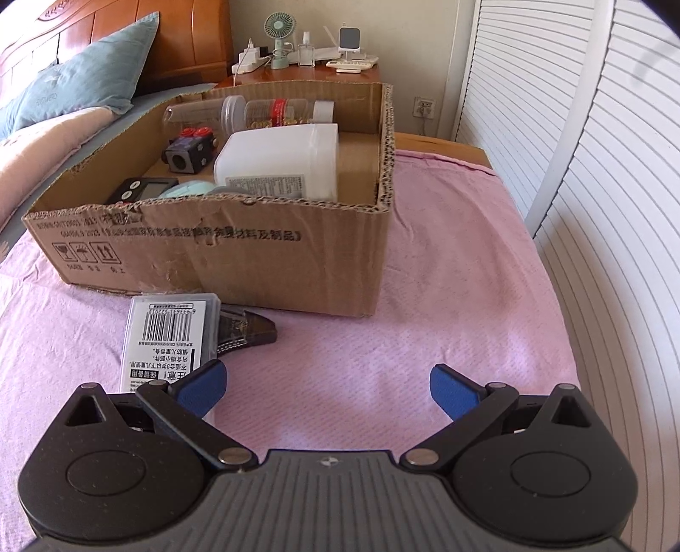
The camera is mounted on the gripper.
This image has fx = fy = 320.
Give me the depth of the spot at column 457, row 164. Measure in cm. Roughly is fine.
30 cm.

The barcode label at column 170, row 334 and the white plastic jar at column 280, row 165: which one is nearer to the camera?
The barcode label.

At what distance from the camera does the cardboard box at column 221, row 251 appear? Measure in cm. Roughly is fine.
15 cm.

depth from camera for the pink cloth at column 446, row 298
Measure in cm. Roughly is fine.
19 cm.

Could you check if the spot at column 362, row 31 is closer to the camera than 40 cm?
No.

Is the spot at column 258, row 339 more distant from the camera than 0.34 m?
No.

